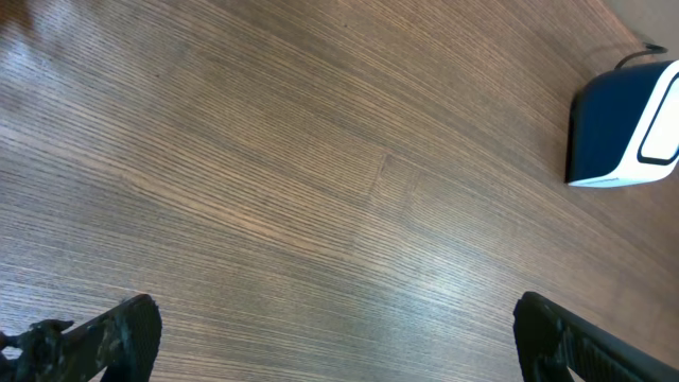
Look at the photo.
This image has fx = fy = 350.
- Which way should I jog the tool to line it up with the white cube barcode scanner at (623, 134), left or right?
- Right
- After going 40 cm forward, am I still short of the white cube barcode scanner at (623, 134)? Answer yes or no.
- No
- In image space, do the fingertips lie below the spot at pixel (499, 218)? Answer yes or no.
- Yes
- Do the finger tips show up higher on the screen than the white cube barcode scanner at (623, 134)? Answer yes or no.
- No
